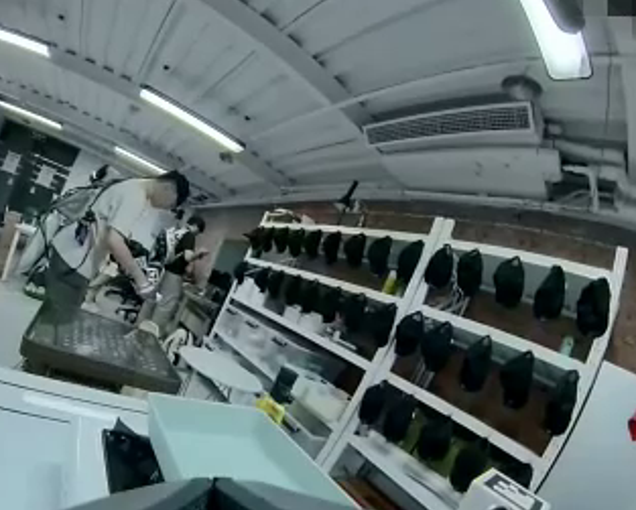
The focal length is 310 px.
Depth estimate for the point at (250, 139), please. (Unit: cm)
That's 375 cm.
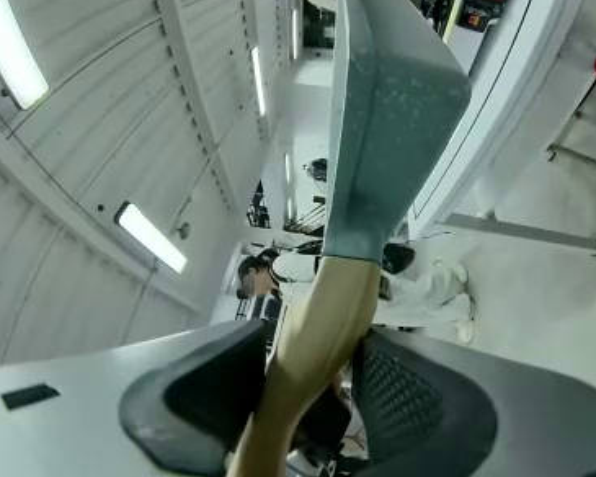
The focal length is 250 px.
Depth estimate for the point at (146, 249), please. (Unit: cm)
That's 211 cm.
